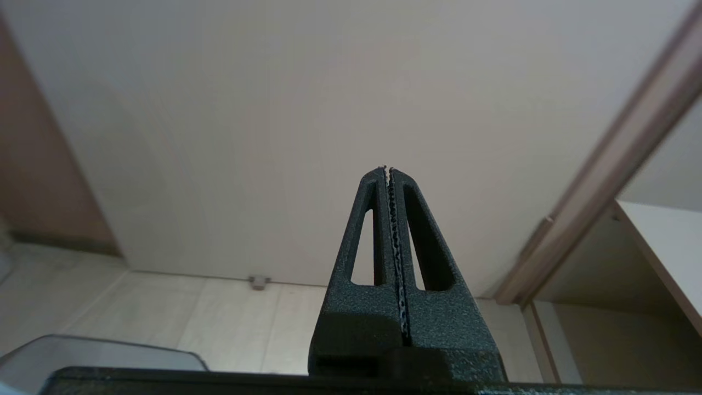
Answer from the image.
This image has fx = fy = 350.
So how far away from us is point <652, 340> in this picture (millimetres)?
The depth is 795 mm.
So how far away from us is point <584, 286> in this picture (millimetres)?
The depth is 803 mm.
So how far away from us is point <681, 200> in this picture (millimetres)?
The depth is 607 mm.
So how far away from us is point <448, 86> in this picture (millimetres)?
The depth is 528 mm.
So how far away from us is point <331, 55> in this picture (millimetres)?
The depth is 505 mm.
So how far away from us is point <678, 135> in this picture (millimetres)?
The depth is 525 mm.
